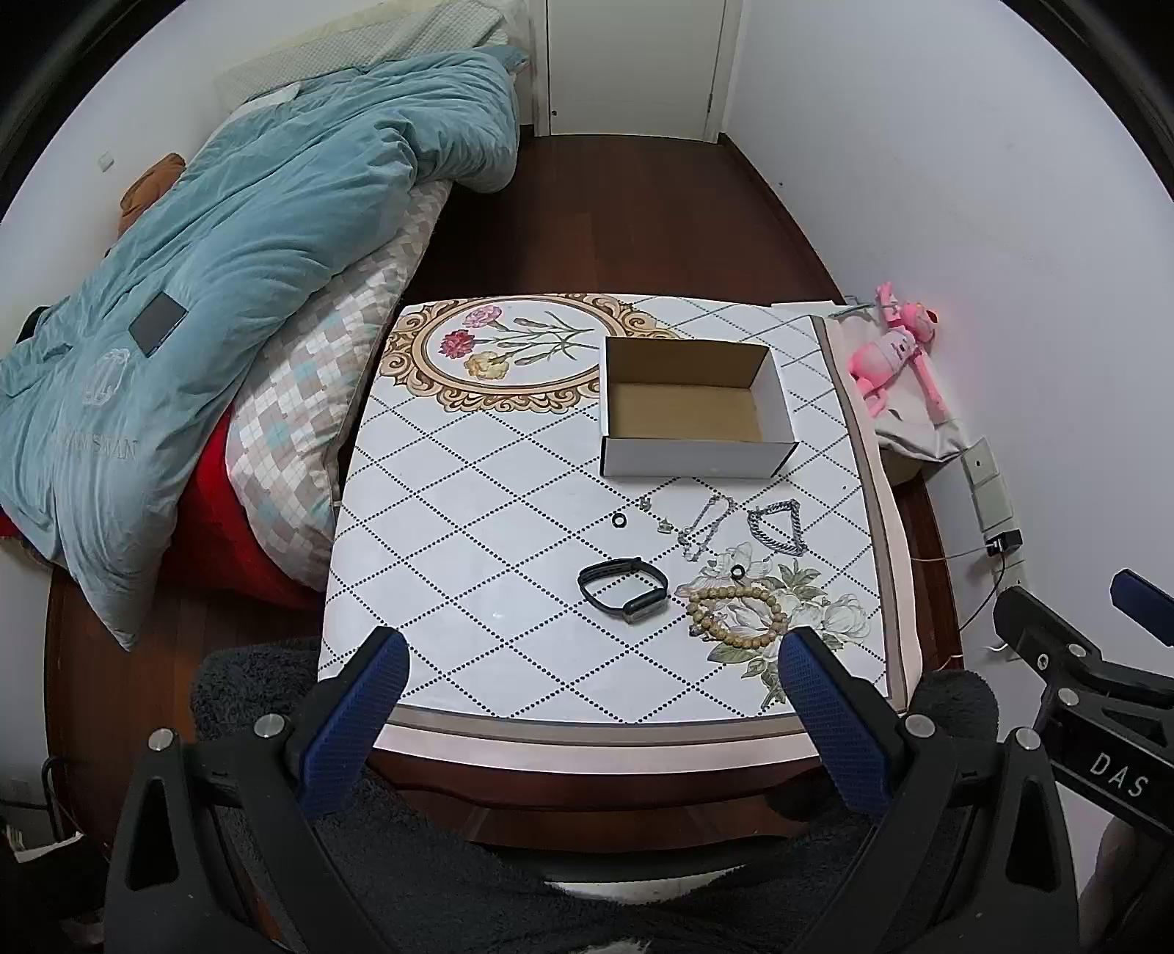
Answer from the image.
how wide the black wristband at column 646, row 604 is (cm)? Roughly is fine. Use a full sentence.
The estimated width of the black wristband at column 646, row 604 is 7cm.

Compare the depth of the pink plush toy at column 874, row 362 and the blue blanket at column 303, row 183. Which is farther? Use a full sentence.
Of the two, the pink plush toy at column 874, row 362 and the blue blanket at column 303, row 183, the farther is the pink plush toy.

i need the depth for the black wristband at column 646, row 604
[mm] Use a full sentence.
The black wristband at column 646, row 604 sits 352mm from the camera.

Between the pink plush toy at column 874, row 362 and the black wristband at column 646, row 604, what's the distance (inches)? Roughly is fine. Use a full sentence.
The Euclidean distance from the pink plush toy at column 874, row 362 to the black wristband at column 646, row 604 measures 32in.

